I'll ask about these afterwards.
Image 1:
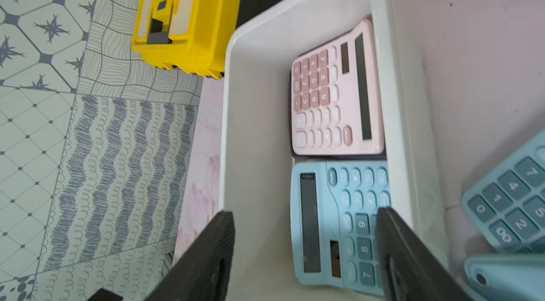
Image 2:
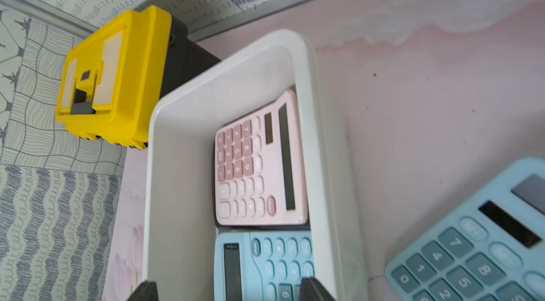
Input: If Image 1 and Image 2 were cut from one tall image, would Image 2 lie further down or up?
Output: up
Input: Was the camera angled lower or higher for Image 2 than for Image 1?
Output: higher
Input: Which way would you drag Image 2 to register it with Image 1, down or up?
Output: up
